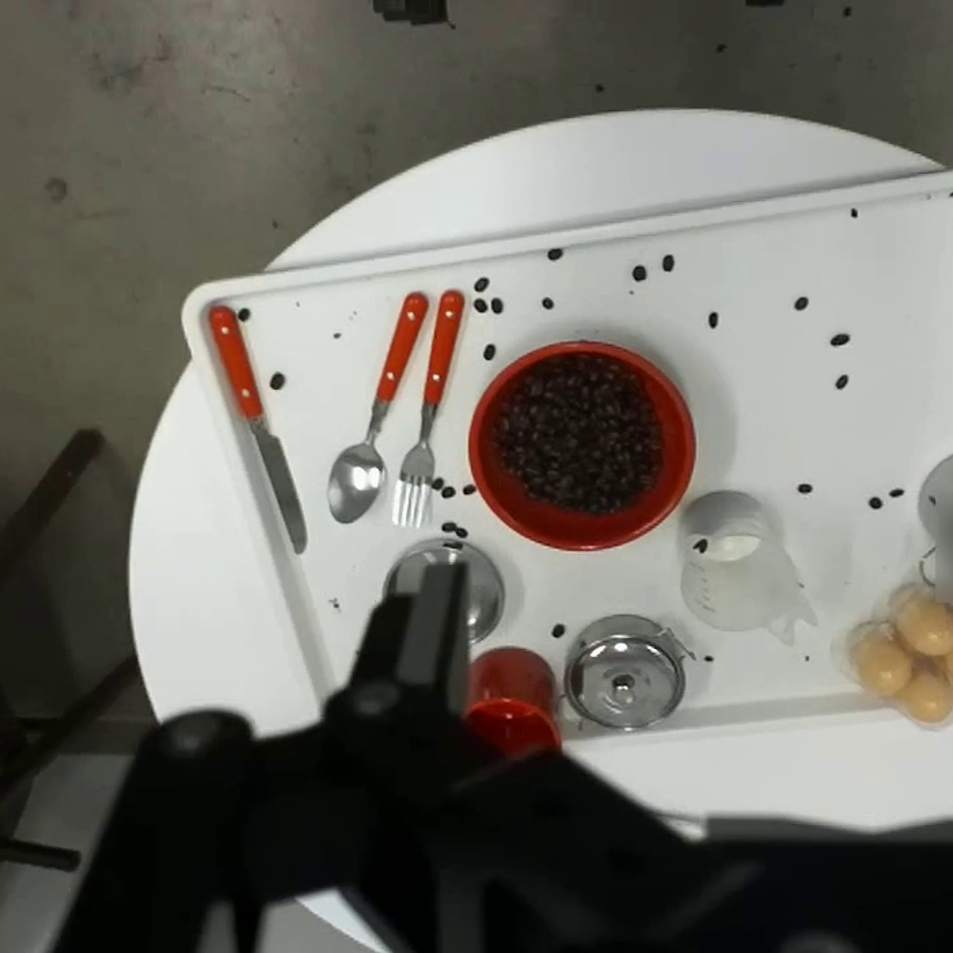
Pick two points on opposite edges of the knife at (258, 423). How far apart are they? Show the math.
Actual size ~ 21.4 cm
Opposite edges: (217, 305), (303, 551)
Apparent size = sqrt((303 - 217)**2 + (551 - 305)**2) = 261 px
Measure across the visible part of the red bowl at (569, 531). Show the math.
Actual size ~ 16.6 cm
Opposite edges: (469, 445), (694, 445)
Apparent size = 694 - 469 = 225 px
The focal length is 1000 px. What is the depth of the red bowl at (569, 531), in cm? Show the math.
Distance from the camera = focal length * actual size / apparent size = 1000 * 16.6 / 225 = 73.8 cm
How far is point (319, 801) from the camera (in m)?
0.112
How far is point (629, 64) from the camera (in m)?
1.450
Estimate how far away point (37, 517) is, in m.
1.498
